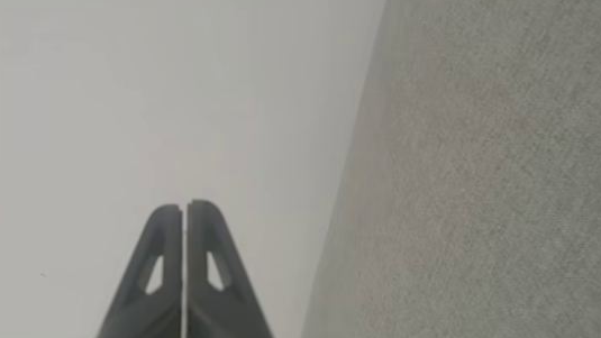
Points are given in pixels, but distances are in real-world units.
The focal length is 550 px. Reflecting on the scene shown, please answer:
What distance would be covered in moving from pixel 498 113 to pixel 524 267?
63 mm

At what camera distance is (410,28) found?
0.347 meters

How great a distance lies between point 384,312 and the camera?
370 mm

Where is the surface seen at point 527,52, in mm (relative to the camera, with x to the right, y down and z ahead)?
(86, -46, 235)

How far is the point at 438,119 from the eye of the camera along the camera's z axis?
11.96 inches

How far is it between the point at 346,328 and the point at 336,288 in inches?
1.53

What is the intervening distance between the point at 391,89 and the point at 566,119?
0.165 m

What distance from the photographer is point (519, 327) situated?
239 mm

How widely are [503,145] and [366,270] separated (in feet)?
0.596

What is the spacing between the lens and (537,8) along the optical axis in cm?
22.9

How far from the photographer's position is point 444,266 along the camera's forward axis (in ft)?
0.967

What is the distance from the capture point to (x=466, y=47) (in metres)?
0.279

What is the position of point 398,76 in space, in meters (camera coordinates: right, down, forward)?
(0.059, -0.058, 0.361)

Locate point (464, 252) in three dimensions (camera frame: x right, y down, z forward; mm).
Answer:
(72, 37, 276)

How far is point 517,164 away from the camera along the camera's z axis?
0.240 m

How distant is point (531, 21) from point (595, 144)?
5.8cm

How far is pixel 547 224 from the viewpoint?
0.225m
